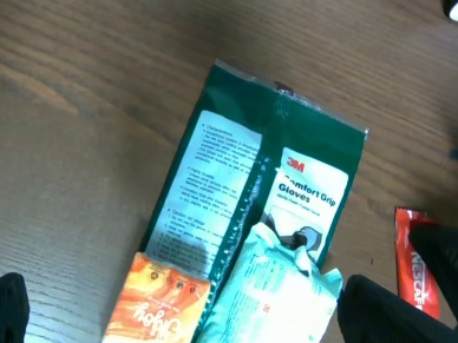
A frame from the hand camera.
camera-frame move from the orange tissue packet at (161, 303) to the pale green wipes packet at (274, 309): 2.9 in right, 0.4 in down and 0.5 in forward
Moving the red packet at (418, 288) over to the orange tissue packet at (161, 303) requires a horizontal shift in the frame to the left.
